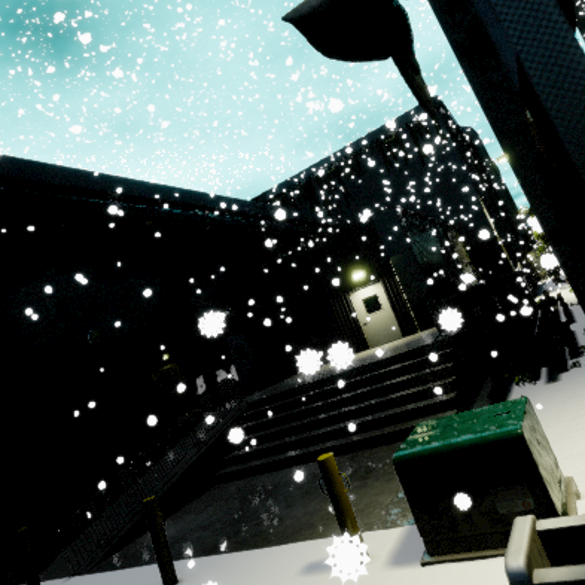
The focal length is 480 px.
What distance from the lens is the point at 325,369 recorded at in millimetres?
17510

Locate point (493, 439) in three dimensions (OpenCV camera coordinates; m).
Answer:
(1.94, 1.39, 4.86)

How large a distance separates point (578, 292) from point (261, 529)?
27.5ft

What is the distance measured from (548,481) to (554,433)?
3.56 metres

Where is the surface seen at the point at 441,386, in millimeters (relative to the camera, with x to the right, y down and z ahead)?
(3310, 2014, 11012)

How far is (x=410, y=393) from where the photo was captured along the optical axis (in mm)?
11359

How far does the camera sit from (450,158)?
33.0 m

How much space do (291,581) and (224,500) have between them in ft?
17.9

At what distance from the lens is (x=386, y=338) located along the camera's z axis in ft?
65.4

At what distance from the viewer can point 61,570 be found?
397 inches

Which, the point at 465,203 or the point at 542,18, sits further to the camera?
the point at 465,203

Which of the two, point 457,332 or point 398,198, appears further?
point 398,198

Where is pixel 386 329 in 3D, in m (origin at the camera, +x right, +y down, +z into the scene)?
(3.82, 1.40, 19.91)

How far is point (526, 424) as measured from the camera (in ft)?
16.5

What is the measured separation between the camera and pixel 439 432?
5.61 metres

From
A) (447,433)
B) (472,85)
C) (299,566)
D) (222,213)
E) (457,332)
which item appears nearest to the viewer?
(472,85)

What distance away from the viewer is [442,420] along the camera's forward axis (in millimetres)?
6074

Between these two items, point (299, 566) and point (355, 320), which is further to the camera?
point (355, 320)

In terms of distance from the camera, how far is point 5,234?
1394 centimetres

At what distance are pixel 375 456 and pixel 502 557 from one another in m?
5.35

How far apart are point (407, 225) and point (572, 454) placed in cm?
1496

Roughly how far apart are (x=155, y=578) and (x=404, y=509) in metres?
3.91

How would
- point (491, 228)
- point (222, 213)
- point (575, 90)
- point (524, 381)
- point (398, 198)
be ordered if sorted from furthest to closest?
point (398, 198) > point (491, 228) > point (222, 213) > point (524, 381) > point (575, 90)
